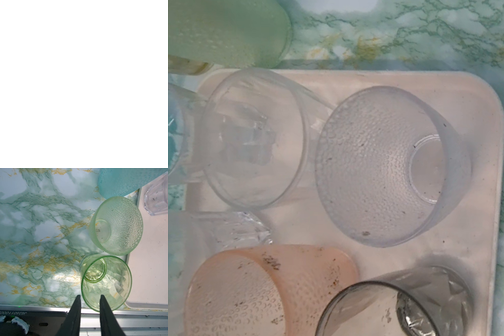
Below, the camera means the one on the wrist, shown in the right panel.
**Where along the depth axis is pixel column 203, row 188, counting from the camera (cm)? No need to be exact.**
Pixel column 203, row 188 is at a depth of 37 centimeters.

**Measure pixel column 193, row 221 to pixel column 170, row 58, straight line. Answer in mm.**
As the crow flies, pixel column 193, row 221 to pixel column 170, row 58 is 141 millimeters.

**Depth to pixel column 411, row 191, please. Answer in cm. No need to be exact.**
The depth of pixel column 411, row 191 is 24 centimeters.

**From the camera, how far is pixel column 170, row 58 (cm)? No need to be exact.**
From the viewpoint of this photo, pixel column 170, row 58 is 36 centimeters away.

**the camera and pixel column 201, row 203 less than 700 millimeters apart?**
yep

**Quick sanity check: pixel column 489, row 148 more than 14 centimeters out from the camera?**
yep

